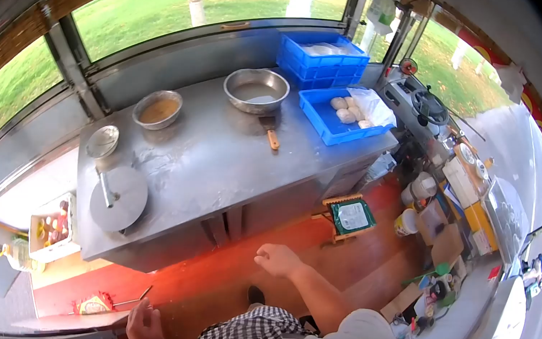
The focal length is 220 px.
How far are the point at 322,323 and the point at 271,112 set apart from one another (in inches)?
32.14

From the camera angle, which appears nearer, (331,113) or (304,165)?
(304,165)

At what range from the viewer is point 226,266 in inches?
51.32

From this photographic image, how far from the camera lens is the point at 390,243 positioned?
161.2 cm

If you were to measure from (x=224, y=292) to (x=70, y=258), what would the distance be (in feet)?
4.397

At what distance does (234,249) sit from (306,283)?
100.6 cm

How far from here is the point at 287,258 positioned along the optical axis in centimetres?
49.3

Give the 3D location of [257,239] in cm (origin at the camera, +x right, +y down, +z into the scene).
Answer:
(-8.6, 45.5, 139.6)

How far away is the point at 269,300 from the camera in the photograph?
1.276 meters

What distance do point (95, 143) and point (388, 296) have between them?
2.105 m

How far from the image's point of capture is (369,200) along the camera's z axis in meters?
1.818

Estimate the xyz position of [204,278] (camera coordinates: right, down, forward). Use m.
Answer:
(-0.430, 0.705, 1.270)

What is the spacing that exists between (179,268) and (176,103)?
1.048 meters

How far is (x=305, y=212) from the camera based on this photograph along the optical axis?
1533 mm

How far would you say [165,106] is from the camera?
89.2 centimetres

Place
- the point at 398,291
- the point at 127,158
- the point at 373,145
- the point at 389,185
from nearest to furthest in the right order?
the point at 127,158, the point at 373,145, the point at 398,291, the point at 389,185

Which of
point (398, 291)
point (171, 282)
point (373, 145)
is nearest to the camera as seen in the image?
point (373, 145)

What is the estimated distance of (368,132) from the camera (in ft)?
3.031

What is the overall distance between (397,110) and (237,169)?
1842 millimetres

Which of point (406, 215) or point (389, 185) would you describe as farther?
point (389, 185)

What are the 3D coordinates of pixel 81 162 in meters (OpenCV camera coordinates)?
(-0.797, -0.061, 0.693)

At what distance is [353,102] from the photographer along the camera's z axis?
1075mm
